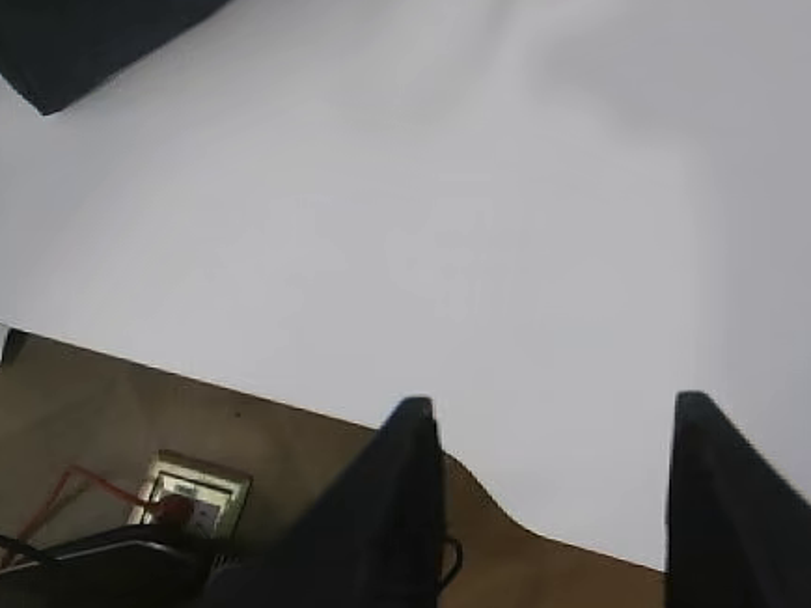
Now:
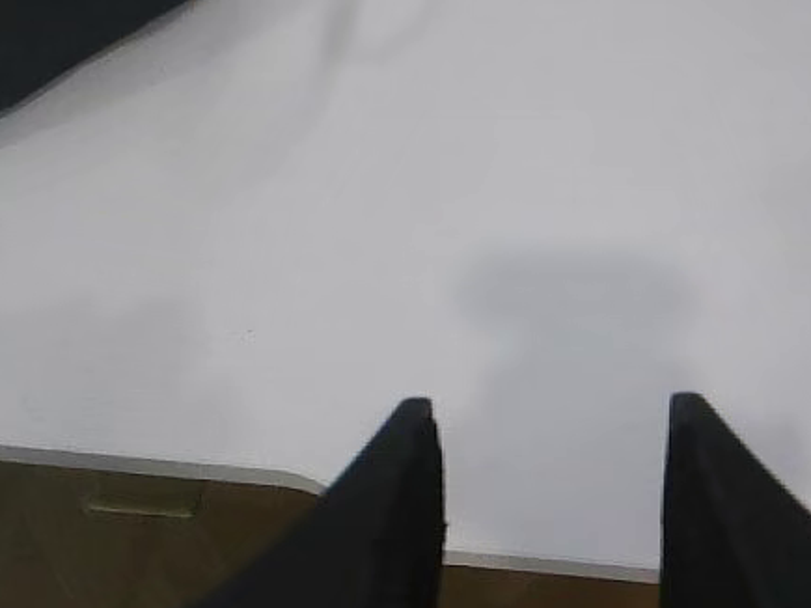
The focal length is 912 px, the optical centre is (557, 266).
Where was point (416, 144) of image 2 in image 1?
[577, 109]
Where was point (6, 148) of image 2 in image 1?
[202, 59]
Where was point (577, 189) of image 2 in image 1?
[724, 185]
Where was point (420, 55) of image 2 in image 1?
out of view
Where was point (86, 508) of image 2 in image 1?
hidden
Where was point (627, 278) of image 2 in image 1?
[753, 294]
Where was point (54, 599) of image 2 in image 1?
hidden
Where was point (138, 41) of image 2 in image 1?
out of view
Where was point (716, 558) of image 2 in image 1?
on the gripper
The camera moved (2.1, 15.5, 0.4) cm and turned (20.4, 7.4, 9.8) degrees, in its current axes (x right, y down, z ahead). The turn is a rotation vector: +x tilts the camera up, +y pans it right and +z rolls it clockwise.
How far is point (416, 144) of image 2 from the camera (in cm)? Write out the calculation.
In image 1: (577, 109)
Lens distortion: small
Without the rotation = (577, 109) rotated by (-20.4, -7.4, -9.8) degrees = (459, 445)
Parallax in y = 445 - 144 = 301 px
Pixels from centre = 445 - 266 = 179 px
Depth = (focal length * move down - pixels from centre * move ahead) / parallax = (912 * 15.5 - 179 * 0.4) / 301 = (14136 - 71.6) / 301 = 14064.4 / 301 = 46.7 cm
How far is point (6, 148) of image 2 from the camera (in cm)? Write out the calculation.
In image 1: (202, 59)
Lens distortion: small
Without the rotation = (202, 59) rotated by (-20.4, -7.4, -9.8) degrees = (56, 462)
Parallax in y = 462 - 148 = 314 px
Pixels from centre = 462 - 266 = 196 px
Depth = (focal length * move down - pixels from centre * move ahead) / parallax = (912 * 15.5 - 196 * 0.4) / 314 = (14136 - 78.4) / 314 = 14057.6 / 314 = 44.8 cm
